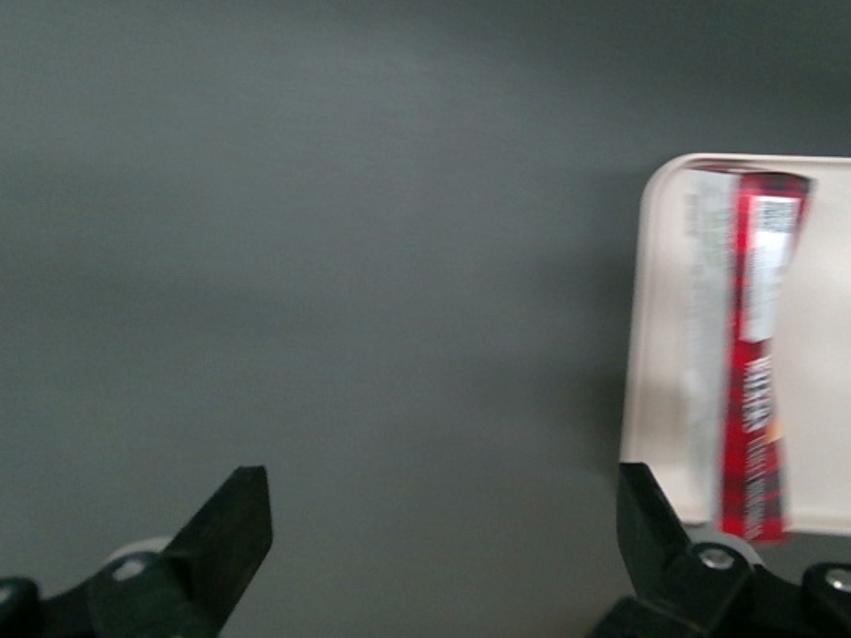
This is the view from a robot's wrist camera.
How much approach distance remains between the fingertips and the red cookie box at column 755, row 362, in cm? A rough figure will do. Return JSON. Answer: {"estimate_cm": 14}
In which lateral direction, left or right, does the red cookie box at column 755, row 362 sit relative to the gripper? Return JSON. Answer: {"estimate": "right"}
